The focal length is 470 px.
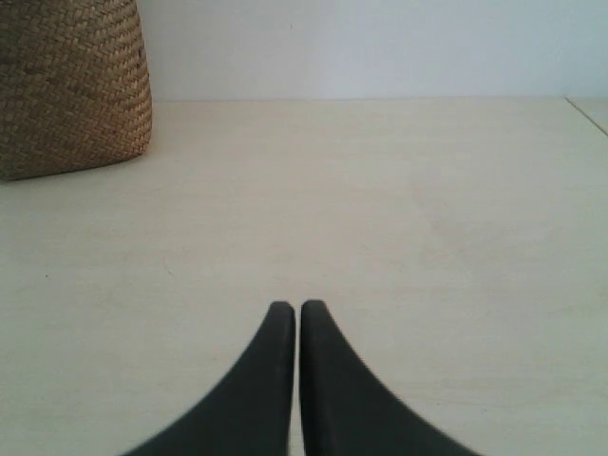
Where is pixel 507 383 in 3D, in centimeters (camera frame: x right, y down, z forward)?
(12.8, 10.9, 29.5)

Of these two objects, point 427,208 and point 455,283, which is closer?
point 455,283

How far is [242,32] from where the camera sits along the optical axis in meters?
0.62

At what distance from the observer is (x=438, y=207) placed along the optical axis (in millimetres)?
452

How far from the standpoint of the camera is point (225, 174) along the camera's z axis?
1.661ft

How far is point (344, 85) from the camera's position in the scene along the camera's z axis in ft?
2.17

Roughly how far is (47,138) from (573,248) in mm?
499

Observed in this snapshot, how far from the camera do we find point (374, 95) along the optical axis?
67.3 centimetres

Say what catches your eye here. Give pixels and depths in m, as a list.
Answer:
- basket [71, 85]: 0.449 m

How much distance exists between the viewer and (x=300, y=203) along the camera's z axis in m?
0.46

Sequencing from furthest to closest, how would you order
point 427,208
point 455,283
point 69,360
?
point 427,208 → point 455,283 → point 69,360

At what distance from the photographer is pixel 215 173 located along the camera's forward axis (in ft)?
1.67

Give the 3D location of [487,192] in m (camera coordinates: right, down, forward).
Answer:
(0.186, -0.016, 0.472)

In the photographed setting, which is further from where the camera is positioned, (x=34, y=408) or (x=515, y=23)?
(x=515, y=23)

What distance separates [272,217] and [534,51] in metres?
0.45

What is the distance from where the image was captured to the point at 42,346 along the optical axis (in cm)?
32.4

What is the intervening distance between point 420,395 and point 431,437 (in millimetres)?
246

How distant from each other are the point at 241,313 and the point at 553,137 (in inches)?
17.40
